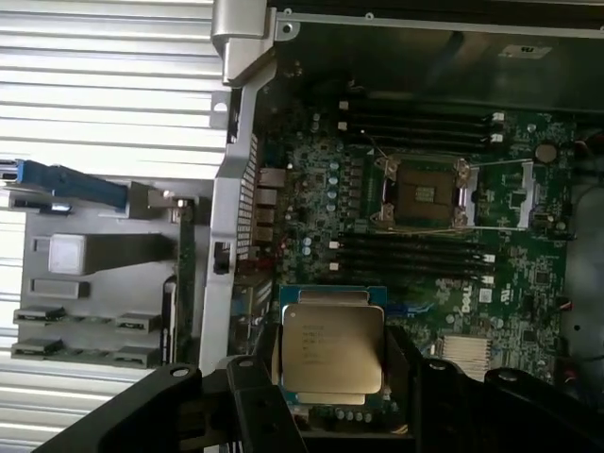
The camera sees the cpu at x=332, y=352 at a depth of 13.8 centimetres.
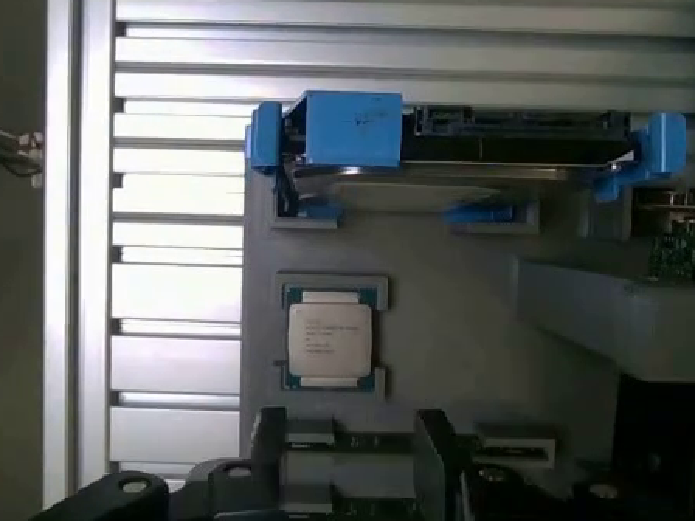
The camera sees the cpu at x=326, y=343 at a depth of 30.8 centimetres.
